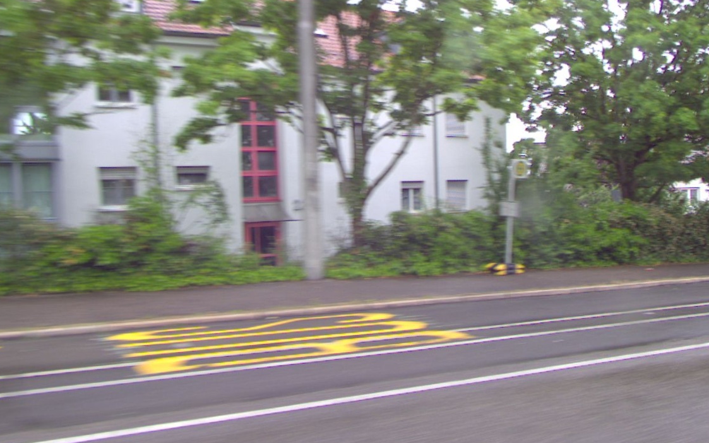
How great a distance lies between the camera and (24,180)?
1552 centimetres

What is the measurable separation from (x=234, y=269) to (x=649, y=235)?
12165mm

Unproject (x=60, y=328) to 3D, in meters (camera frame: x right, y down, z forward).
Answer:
(-3.66, 1.28, 7.65)

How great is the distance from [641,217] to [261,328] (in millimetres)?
12861

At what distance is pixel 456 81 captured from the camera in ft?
33.7

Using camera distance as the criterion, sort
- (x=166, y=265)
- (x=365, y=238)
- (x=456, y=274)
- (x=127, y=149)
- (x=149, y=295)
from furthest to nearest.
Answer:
(x=127, y=149) → (x=365, y=238) → (x=456, y=274) → (x=166, y=265) → (x=149, y=295)

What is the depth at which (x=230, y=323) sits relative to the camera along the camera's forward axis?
828cm

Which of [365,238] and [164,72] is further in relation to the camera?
[365,238]

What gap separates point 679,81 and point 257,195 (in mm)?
12280

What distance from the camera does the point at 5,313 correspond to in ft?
26.0

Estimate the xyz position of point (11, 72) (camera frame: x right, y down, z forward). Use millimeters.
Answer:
(-5705, -2385, 10196)

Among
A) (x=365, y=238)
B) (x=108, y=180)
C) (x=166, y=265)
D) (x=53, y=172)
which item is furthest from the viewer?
(x=108, y=180)

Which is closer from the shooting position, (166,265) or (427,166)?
(166,265)

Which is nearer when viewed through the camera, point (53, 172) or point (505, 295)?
point (505, 295)

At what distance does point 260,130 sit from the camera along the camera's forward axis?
2366 centimetres

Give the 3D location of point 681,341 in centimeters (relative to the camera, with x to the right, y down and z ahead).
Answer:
(394, 138, 759)

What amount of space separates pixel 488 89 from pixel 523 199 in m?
2.83

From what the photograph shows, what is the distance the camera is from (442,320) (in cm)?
857

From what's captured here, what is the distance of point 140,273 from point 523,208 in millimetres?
9131

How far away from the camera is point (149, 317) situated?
26.8 feet

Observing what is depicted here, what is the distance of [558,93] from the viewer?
21.5m

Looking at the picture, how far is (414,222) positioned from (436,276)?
133cm

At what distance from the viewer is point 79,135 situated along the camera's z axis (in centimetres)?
1623
